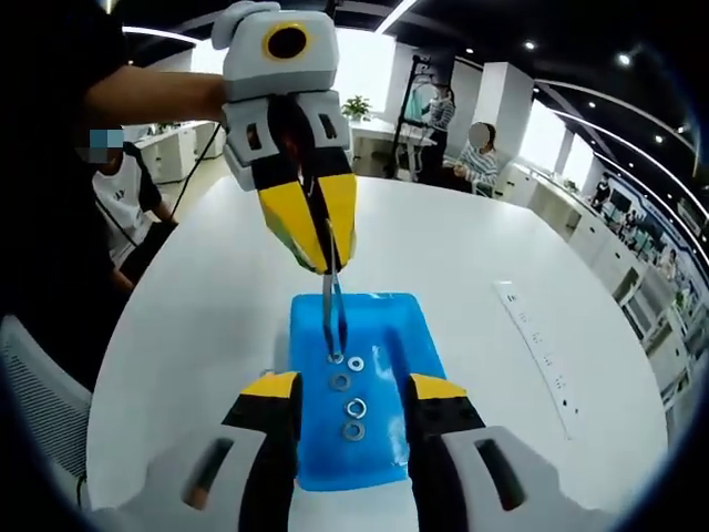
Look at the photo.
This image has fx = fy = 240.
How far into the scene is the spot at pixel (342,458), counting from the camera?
~14.8 cm
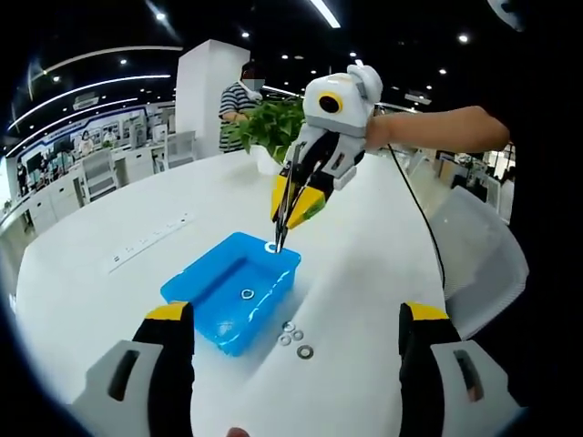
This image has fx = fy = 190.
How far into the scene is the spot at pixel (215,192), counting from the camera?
~59.6 cm
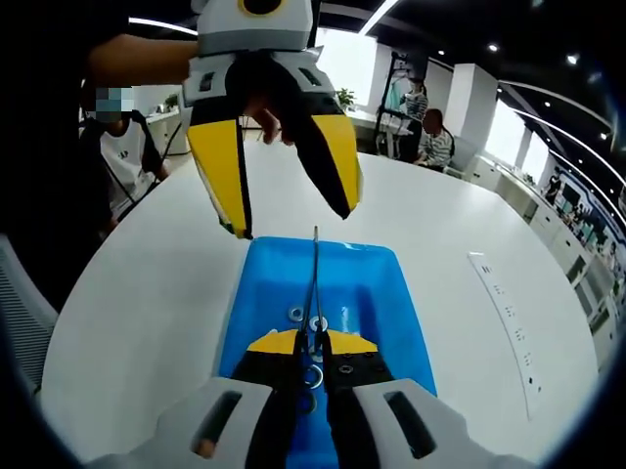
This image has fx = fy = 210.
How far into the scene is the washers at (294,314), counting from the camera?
~17.0 cm
